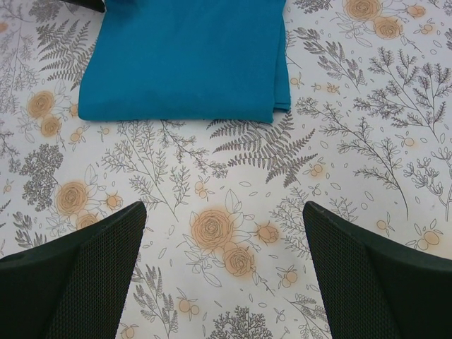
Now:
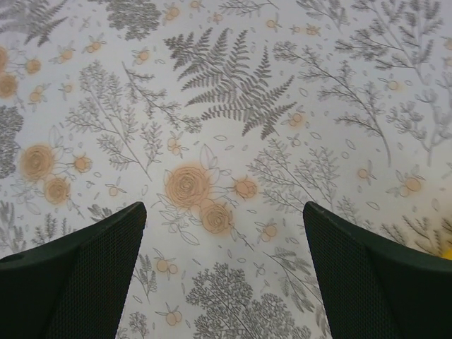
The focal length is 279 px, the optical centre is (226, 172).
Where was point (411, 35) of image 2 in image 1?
[425, 97]
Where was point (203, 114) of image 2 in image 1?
[230, 161]
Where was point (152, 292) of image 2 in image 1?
[173, 332]
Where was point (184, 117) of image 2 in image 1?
[211, 163]
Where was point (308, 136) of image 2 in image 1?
[328, 186]
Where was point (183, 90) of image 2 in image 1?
[212, 137]
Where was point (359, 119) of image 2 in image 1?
[377, 172]
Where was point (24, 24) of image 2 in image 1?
[72, 72]
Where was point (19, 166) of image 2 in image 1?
[55, 200]
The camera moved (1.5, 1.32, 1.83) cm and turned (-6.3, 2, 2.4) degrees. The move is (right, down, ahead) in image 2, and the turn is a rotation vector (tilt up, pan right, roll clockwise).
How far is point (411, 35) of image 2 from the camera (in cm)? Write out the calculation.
In image 1: (425, 97)
Lens distortion: small
Without the rotation = (425, 97) rotated by (6.3, -2, -2.4) degrees = (414, 57)
Shift in y = 57 - 35 = 22 px
Pixels from centre = 57 - 172 = -115 px
Depth = (focal length * move down - pixels from centre * move ahead) / shift = (279 * 1.32 - (-115) * 1.83) / 22 = (368.28 - (-210.45)) / 22 = 578.73 / 22 = 26.3 cm
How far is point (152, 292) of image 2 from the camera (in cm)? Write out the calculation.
In image 1: (173, 332)
Lens distortion: small
Without the rotation = (173, 332) rotated by (6.3, -2, -2.4) degrees = (172, 297)
Shift in x = 172 - 152 = 20 px
Pixels from centre = 172 - 226 = -54 px
Depth = (focal length * move right - pixels from centre * move ahead) / shift = (279 * 1.5 - (-54) * 1.83) / 20 = (418.5 - (-98.82)) / 20 = 517.32 / 20 = 25.9 cm
